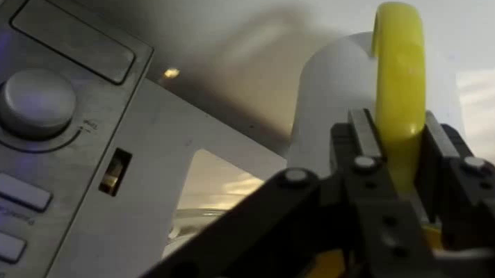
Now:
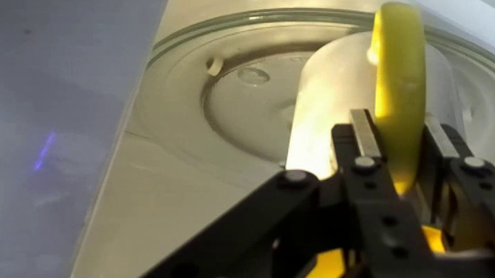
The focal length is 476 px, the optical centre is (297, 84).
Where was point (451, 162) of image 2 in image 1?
on the gripper
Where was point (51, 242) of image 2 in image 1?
out of view
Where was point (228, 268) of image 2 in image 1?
on the gripper
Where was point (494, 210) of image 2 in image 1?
on the gripper
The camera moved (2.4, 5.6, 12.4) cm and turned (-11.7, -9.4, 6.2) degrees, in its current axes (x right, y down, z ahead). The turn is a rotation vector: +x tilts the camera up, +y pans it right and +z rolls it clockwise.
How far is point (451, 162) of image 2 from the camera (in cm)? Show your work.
In image 1: it moves with the camera, so can't triangulate
Estimated depth ≈ 13.2 cm
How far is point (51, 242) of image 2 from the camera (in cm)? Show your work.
In image 1: out of view, so can't triangulate
Estimated depth ≈ 11.4 cm
